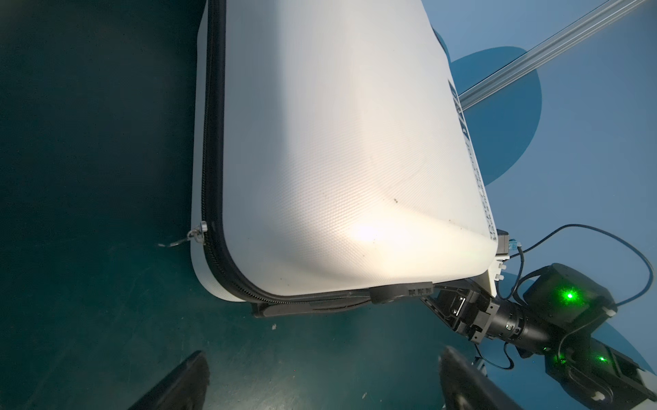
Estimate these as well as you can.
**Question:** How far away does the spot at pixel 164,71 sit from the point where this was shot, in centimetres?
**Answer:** Its depth is about 26.6 cm.

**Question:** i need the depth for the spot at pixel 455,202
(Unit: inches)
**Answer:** About 6.6 in.

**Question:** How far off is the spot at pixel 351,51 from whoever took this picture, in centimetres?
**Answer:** Depth: 12.9 cm.

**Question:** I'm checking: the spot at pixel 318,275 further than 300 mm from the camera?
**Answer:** no

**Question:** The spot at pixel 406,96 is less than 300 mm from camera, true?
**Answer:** yes

